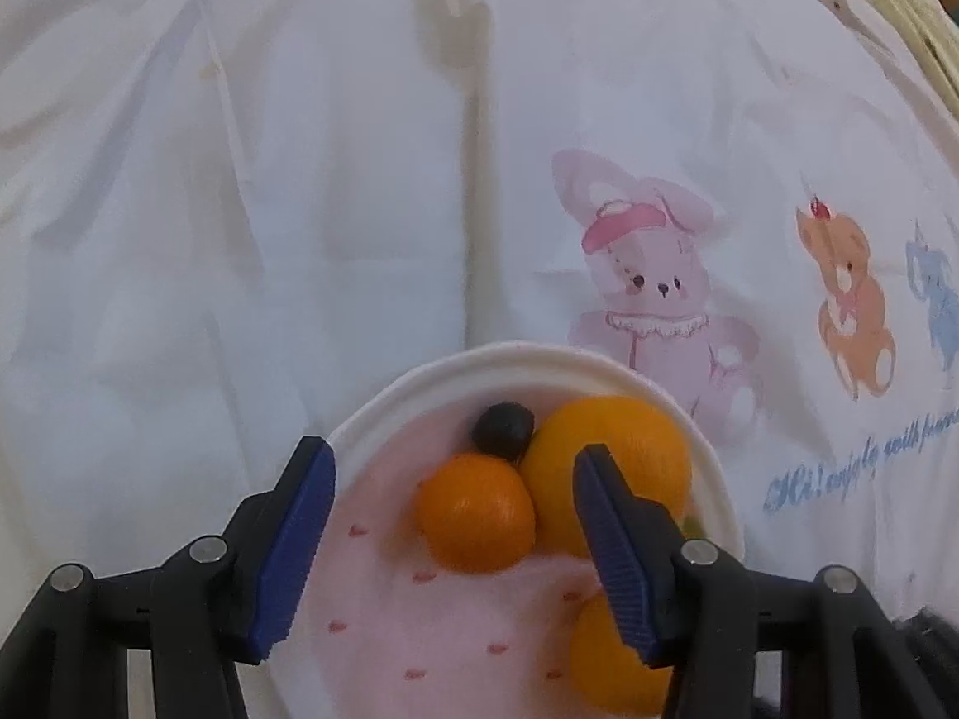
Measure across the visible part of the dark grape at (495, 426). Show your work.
True span ≈ 2.1 cm
Endpoints: (476, 419), (530, 439)
Apparent span = sqrt((530 - 476)^2 + (439 - 419)^2) = 58 px
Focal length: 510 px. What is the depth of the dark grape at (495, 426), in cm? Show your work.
Depth = focal length * true span / apparent span = 510 * 2.1 / 58 = 18.5 cm
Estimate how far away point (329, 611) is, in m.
0.153
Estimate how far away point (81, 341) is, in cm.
14.6
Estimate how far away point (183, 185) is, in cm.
18.1
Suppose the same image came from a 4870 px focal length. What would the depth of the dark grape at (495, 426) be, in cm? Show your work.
Depth = focal length * true span / apparent span = 4870 * 2.1 / 58 = 176.3 cm
